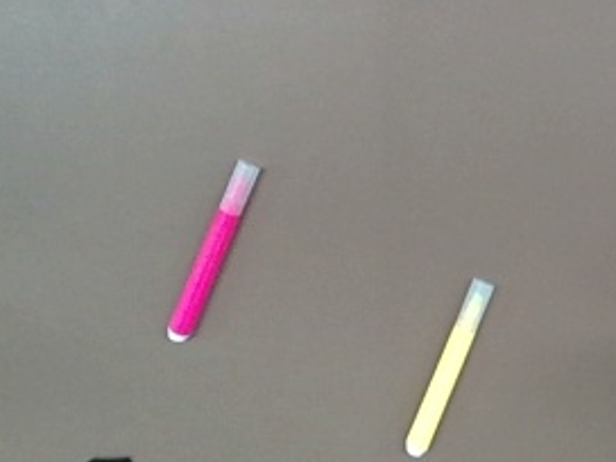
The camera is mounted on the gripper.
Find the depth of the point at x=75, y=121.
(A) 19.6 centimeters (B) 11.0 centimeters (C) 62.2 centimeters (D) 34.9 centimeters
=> (C) 62.2 centimeters
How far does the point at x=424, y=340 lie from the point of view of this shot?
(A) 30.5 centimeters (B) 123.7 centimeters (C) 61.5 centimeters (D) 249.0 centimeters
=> (C) 61.5 centimeters
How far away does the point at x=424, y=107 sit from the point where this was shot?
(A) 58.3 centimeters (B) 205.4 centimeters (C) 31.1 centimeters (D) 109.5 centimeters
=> (A) 58.3 centimeters
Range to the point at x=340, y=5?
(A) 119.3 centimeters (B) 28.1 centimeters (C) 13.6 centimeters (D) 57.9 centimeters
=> (D) 57.9 centimeters
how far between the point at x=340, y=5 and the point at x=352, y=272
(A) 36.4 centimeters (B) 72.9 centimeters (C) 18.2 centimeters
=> (C) 18.2 centimeters
